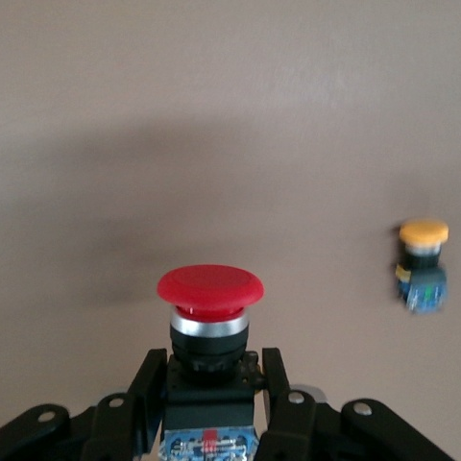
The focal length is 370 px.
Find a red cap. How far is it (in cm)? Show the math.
Position in the image: (209, 286)
Endpoints: (157, 292), (263, 292)
Apparent size = 263 - 157 = 106 px
Physical size: about 3.9 cm
Depth = focal length * physical size / apparent size = 370 * 3.9 / 106 = 13.6 cm
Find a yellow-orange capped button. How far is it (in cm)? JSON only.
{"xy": [422, 264], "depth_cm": 32.4}
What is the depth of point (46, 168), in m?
0.313
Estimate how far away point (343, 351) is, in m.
0.376
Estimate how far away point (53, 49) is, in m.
0.286
